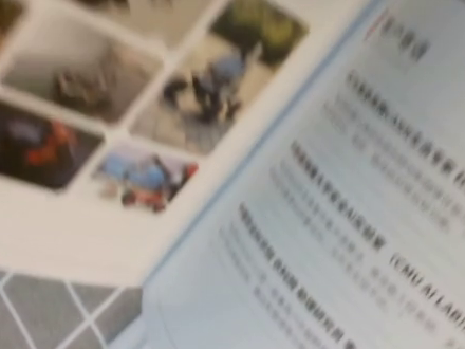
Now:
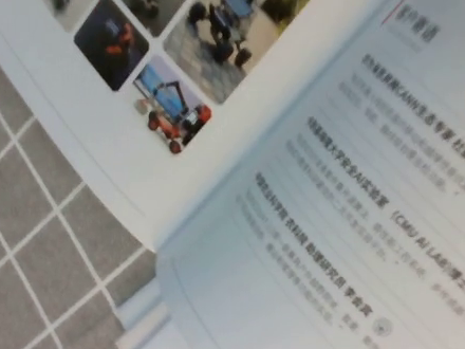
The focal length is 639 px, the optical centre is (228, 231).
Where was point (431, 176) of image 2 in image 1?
[433, 214]
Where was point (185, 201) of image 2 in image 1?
[169, 232]
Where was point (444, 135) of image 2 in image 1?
[444, 167]
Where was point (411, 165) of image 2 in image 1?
[409, 201]
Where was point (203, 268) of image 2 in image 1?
[188, 311]
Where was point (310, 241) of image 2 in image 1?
[300, 286]
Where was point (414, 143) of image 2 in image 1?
[411, 175]
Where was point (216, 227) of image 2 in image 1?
[200, 264]
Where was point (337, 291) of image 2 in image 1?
[335, 345]
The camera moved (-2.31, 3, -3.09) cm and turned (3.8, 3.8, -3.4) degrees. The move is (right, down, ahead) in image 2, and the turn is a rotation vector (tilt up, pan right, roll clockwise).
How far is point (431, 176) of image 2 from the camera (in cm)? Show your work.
Same point in image 1: (433, 214)
Lens distortion: small
With the camera's turn undone = (433, 214) rotated by (-3.8, -3.8, 3.4) degrees = (387, 267)
Parallax in y = 267 − 176 = 91 px
Pixels from centre = 267 − 231 = 36 px
Depth = (focal length × move down − pixels from centre × move ahead) ÷ parallax = (639 × 3 − 36 × (-3.09)) ÷ 91 = (1917 − (-111.24)) ÷ 91 = 2028.24 ÷ 91 = 22.3 cm
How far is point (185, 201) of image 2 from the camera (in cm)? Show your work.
Same point in image 1: (169, 232)
Lens distortion: small
With the camera's turn undone = (169, 232) rotated by (-3.8, -3.8, 3.4) degrees = (125, 270)
Parallax in y = 270 − 201 = 69 px
Pixels from centre = 270 − 231 = 39 px
Depth = (focal length × move down − pixels from centre × move ahead) ÷ parallax = (639 × 3 − 39 × (-3.09)) ÷ 69 = (1917 − (-120.51)) ÷ 69 = 2037.51 ÷ 69 = 29.5 cm
